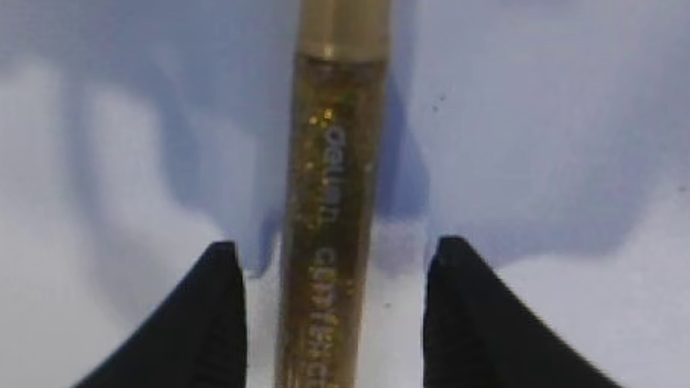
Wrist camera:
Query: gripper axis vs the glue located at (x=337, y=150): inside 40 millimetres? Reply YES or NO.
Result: YES
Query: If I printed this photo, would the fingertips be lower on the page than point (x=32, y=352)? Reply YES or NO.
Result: NO
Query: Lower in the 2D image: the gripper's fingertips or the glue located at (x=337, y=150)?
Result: the gripper's fingertips
